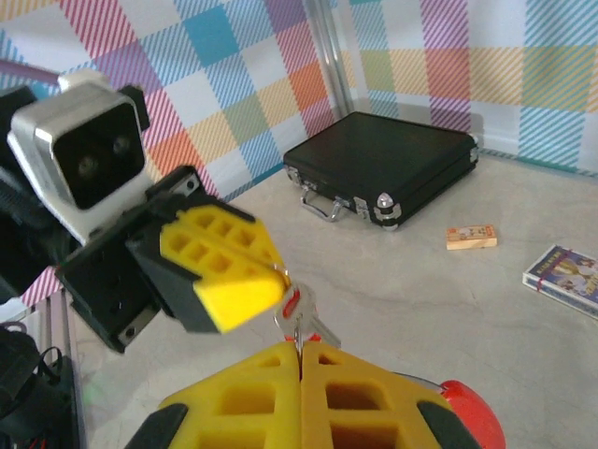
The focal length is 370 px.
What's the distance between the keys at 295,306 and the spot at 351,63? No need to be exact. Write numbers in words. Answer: Seventy-nine centimetres
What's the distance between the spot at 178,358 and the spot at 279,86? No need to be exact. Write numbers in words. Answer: Sixty-one centimetres
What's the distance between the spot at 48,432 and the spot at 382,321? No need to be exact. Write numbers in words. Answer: Forty-three centimetres
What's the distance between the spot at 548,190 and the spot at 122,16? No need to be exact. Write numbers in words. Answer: Seventy-three centimetres
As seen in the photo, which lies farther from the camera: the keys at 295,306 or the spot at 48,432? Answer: The spot at 48,432
